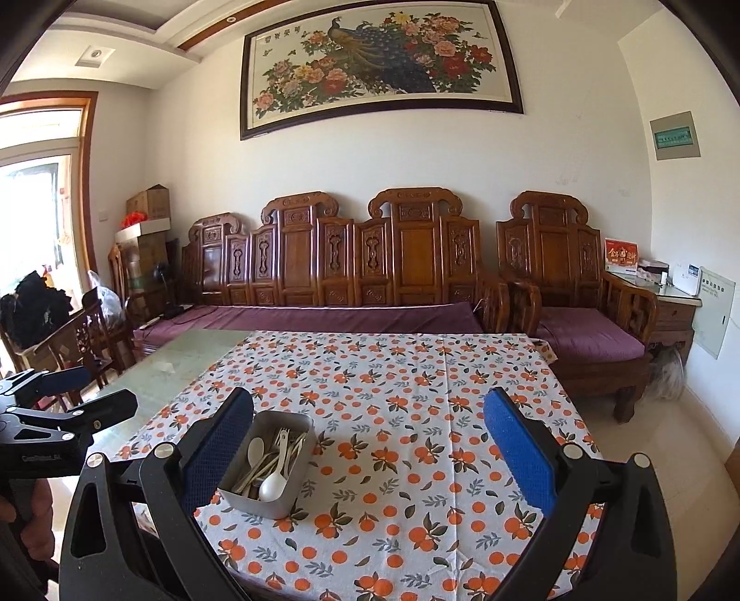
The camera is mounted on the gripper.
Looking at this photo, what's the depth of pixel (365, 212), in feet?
5.3 ft.
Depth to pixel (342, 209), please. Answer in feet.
5.3 ft.
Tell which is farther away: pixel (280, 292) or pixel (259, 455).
Pixel (280, 292).
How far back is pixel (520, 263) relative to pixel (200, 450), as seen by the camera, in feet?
4.4 ft.
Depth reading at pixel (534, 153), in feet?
4.2 ft.
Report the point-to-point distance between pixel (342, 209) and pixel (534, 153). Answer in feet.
4.0 ft.
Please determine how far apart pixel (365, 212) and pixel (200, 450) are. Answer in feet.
5.4 ft.
